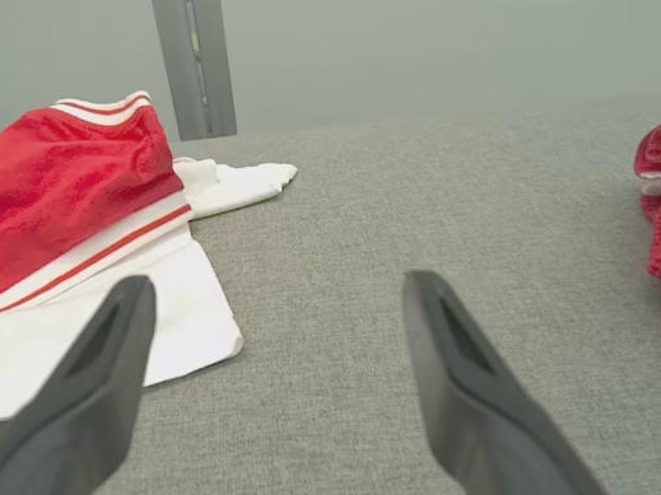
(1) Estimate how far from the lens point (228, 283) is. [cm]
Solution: 29.9 cm
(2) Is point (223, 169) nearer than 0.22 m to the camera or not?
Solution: no
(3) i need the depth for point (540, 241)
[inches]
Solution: 12.9 in
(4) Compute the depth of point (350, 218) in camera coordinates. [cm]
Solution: 34.7 cm
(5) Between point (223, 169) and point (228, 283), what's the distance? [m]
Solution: 0.119 m
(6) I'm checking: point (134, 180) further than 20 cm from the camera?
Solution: yes
